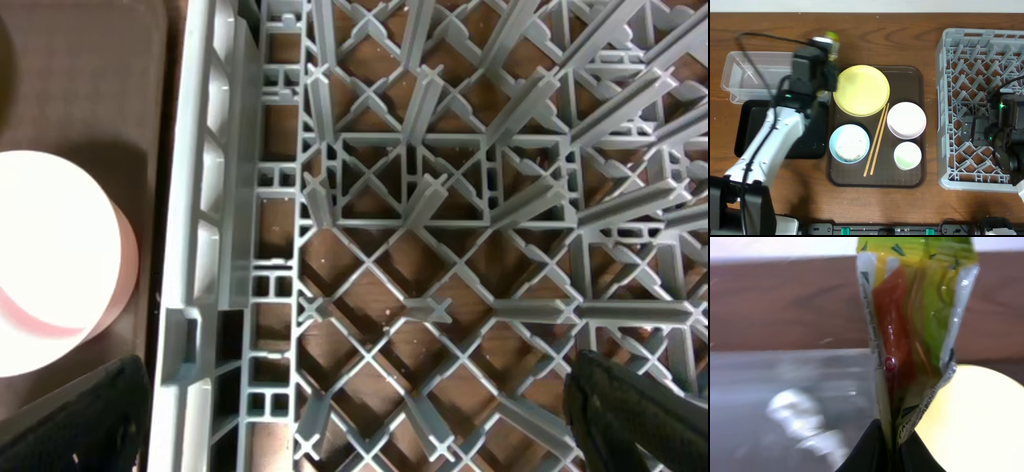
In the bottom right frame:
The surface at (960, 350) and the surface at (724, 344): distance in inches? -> 13 inches.
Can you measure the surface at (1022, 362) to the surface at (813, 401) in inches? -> 11 inches.
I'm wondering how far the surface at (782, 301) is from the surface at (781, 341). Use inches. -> 3 inches.
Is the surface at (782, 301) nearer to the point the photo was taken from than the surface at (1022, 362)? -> No.
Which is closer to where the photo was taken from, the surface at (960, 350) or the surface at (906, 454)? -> The surface at (906, 454).
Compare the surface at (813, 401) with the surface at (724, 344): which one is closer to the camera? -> The surface at (813, 401).
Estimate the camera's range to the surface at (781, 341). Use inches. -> 12 inches.
